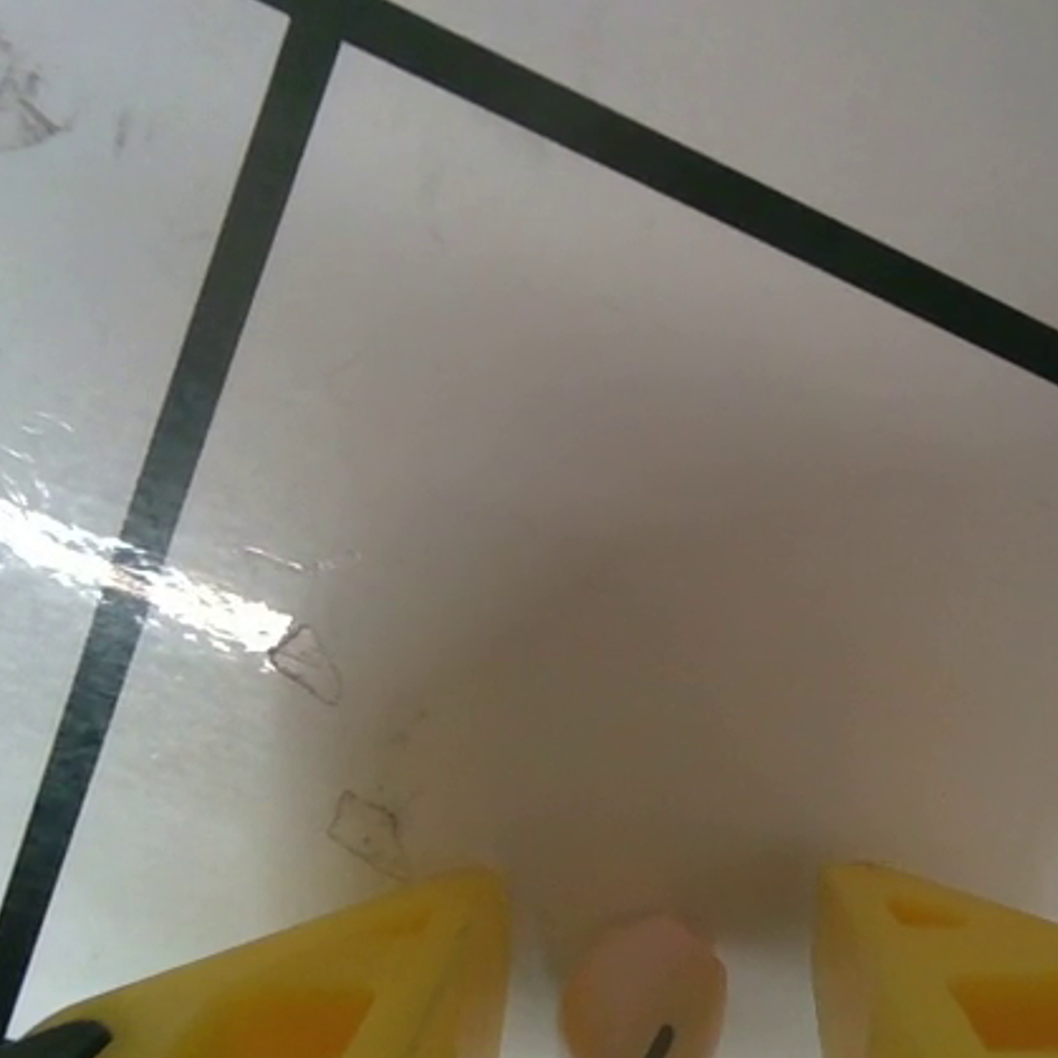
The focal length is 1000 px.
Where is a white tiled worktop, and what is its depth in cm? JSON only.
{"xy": [715, 314], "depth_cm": 8.0}
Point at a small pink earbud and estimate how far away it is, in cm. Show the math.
Pixel: (645, 1018)
Edge pixels: (567, 1043), (720, 1027)
Apparent size = √((720 − 567)² + (1043 − 1027)²) = 154 px
Physical size ≈ 1.4 cm
Distance from the camera = focal length × physical size / apparent size = 1000 × 1.4 / 154 = 9.1 cm
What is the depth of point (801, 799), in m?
0.093
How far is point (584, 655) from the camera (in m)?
0.088
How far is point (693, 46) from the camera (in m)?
0.075
